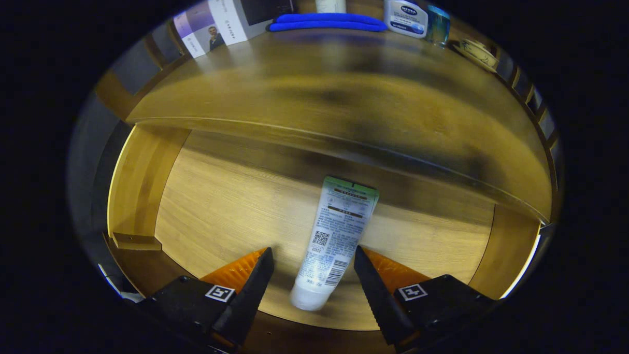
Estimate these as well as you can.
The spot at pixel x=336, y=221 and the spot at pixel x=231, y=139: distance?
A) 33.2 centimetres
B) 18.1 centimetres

B)

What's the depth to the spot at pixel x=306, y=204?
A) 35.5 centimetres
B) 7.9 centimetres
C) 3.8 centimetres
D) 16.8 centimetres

D)

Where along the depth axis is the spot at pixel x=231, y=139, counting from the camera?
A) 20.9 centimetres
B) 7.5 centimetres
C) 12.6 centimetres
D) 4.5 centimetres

A)

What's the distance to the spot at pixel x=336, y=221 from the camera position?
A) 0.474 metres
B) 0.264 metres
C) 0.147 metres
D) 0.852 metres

C)

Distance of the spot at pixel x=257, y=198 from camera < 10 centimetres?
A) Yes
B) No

B)

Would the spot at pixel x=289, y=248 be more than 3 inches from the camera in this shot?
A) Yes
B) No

A)

